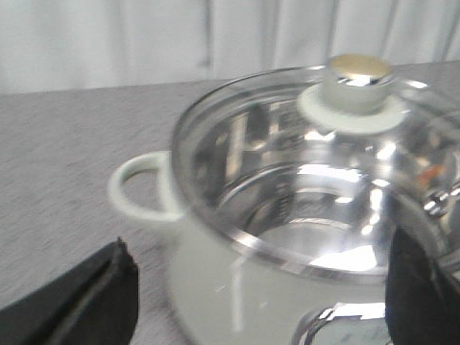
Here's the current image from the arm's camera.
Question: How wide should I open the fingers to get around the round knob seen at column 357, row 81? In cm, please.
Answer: About 4.1 cm across.

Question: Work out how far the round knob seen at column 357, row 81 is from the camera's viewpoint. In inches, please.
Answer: 11.1 in.

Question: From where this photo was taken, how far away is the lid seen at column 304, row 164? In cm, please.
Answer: Its depth is about 43.3 cm.

